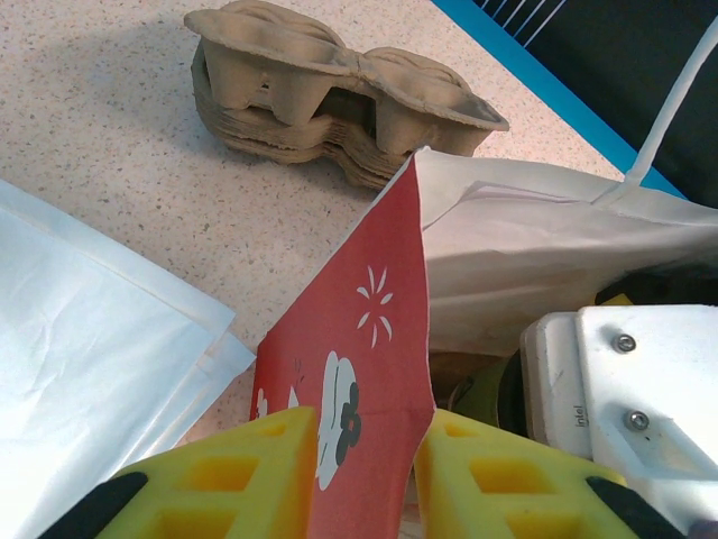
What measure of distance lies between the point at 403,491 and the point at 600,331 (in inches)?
2.88

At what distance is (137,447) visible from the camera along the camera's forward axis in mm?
228

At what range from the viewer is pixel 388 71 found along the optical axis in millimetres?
325

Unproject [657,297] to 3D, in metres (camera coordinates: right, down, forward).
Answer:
(0.113, 0.011, 0.163)

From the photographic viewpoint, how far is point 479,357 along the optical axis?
0.32 m

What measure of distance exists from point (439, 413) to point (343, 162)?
0.936ft

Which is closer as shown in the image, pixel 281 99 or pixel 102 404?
pixel 102 404

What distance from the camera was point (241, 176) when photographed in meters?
0.37

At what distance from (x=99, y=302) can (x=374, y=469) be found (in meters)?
0.22

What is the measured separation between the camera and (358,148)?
320 mm

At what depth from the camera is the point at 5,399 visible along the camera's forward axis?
0.768ft

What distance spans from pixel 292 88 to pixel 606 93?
1.508 feet

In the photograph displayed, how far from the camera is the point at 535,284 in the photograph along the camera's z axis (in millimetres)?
185

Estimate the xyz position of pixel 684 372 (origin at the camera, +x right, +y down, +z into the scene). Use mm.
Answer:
(85, 27, 113)

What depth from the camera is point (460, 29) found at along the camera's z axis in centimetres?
52.0

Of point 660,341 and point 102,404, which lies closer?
point 660,341

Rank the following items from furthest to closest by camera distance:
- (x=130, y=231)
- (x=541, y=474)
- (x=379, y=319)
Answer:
(x=130, y=231) → (x=379, y=319) → (x=541, y=474)
